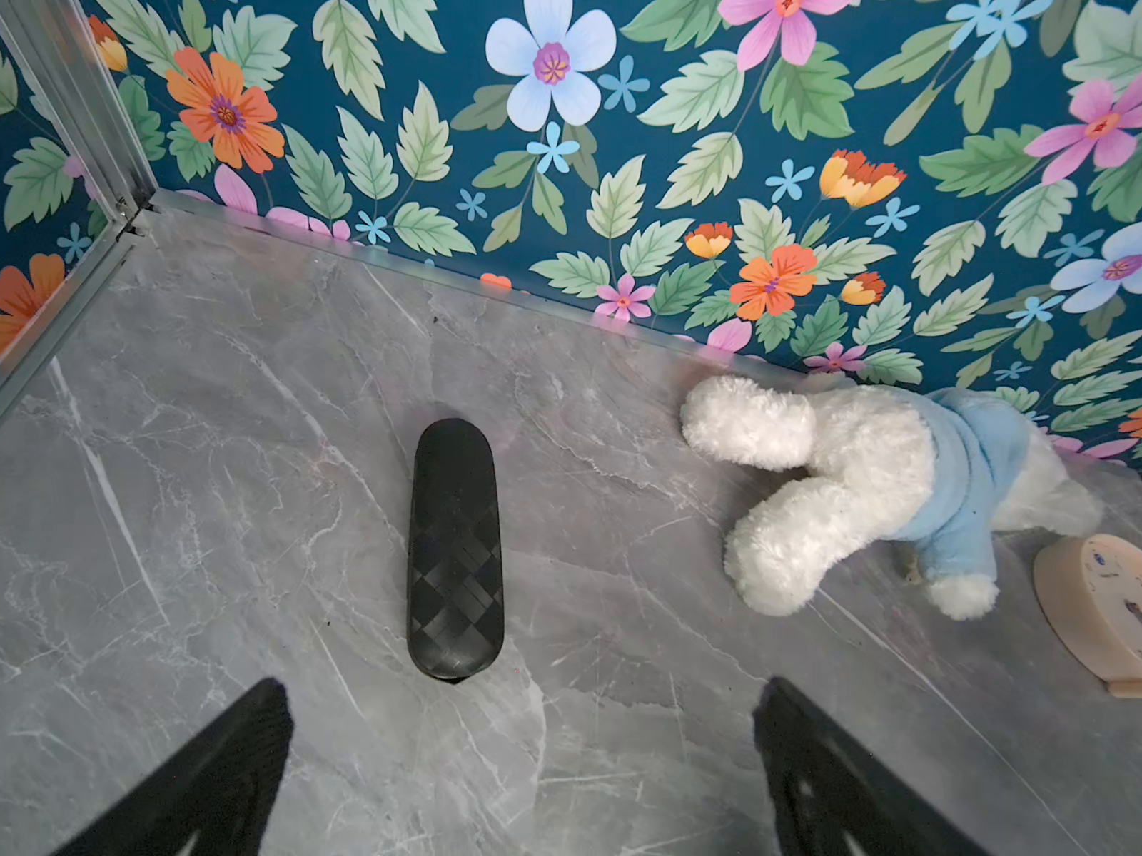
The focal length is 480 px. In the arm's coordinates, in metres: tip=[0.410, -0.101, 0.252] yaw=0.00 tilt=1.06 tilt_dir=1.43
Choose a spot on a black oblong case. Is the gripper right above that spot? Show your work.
Black oblong case: pixel (456, 604)
Spot straight below the gripper: (433, 738)
Gap right in the picture ≈ 0.003 m
Gap up in the picture ≈ 0.066 m
Picture right, in the arm's axes = (cos(yaw), sin(yaw)) = (cos(0.00), sin(0.00)) = (1.000, 0.000)
Picture up, in the arm's axes = (-sin(yaw), cos(yaw)) = (0.000, 1.000)
Move = gap right × picture right + gap up × picture up = 0.003 × (1.000, 0.000) + 0.066 × (0.000, 1.000) = (0.003, 0.066) m
New position = tip + move = (0.410, -0.101) + (0.003, 0.066) = (0.413, -0.035) m
Distance to move = √(0.003² + 0.066²) = 0.066 m
Lined up (within 0.02 m)? 0.066 ≥ 0.02, so no
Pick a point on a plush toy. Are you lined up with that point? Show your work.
Plush toy: pixel (936, 468)
Spot straight below the gripper: (433, 738)
Gap right in the picture ≈ 0.336 m
Gap up in the picture ≈ 0.157 m
Picture right, in the arm's axes = (cos(yaw), sin(yaw)) = (cos(0.00), sin(0.00)) = (1.000, 0.000)
Picture up, in the arm's axes = (-sin(yaw), cos(yaw)) = (0.000, 1.000)
Move = gap right × picture right + gap up × picture up = 0.336 × (1.000, 0.000) + 0.157 × (0.000, 1.000) = (0.336, 0.157) m
New position = tip + move = (0.410, -0.101) + (0.336, 0.157) = (0.746, 0.056) m
Distance to move = √(0.336² + 0.157²) = 0.371 m
Lined up (within 0.02 m)? 0.371 ≥ 0.02, so no
